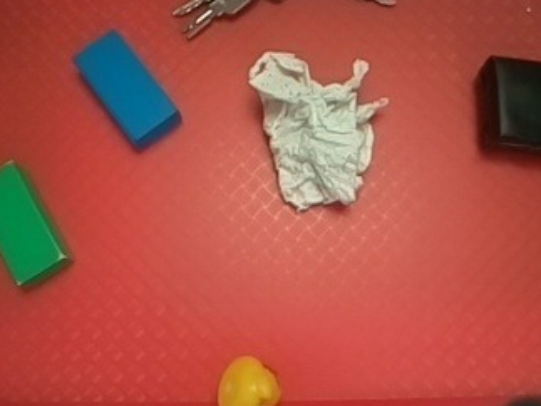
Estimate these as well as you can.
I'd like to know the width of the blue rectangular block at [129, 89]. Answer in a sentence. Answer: The real width of the blue rectangular block at [129, 89] is roughly 2.9cm.
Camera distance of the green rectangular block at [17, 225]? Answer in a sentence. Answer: From the lens, the green rectangular block at [17, 225] is about 28.0cm away.
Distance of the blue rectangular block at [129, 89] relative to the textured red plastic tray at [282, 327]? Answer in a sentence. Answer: The actual distance between the textured red plastic tray and the blue rectangular block at [129, 89] is close to 14.5cm.
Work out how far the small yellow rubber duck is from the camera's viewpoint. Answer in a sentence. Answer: From the lens, the small yellow rubber duck is about 26.1cm away.
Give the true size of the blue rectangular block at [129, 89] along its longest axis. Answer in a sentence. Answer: The overall length of the blue rectangular block at [129, 89] works out to 6.1cm.
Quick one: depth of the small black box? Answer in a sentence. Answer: Looking through the camera, the small black box is about 27.3cm away.
